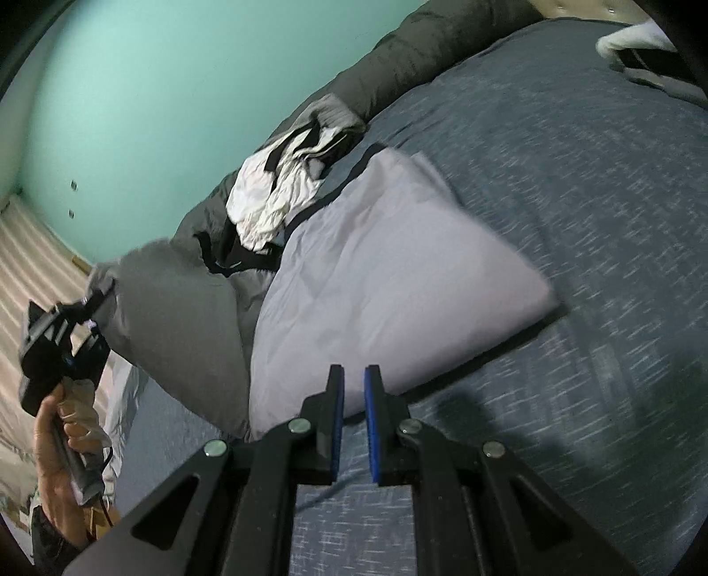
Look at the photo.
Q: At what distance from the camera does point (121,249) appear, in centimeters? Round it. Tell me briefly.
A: Point (121,249) appears at a camera distance of 135 cm.
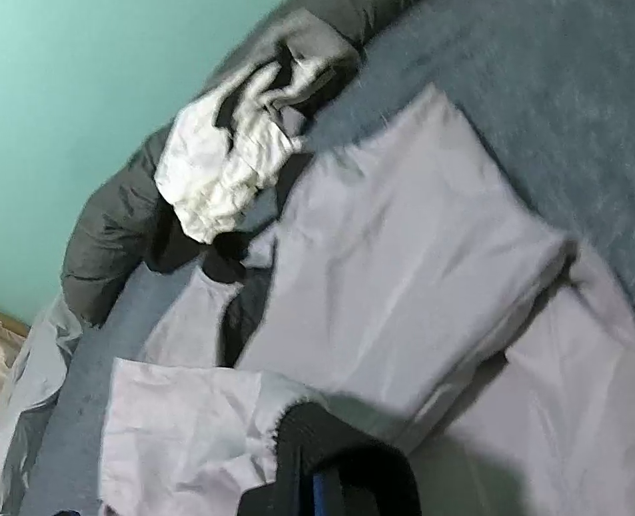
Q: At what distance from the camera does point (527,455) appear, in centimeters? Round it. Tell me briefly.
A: Point (527,455) appears at a camera distance of 13 cm.
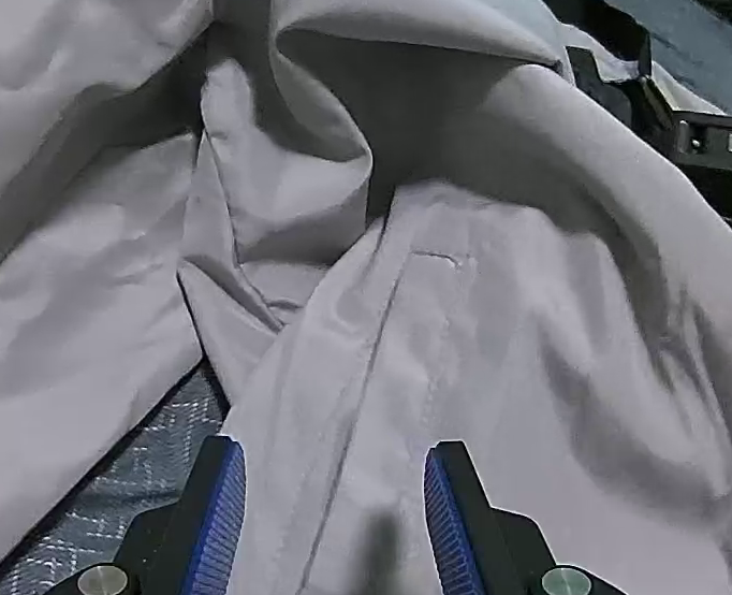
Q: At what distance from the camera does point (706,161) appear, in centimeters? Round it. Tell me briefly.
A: Point (706,161) appears at a camera distance of 17 cm.
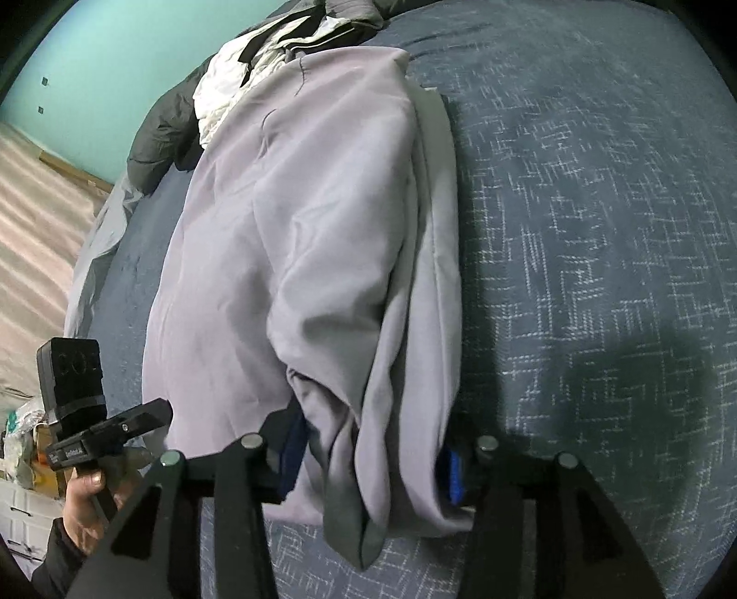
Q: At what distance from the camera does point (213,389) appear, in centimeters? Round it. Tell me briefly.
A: Point (213,389) appears at a camera distance of 13 cm.
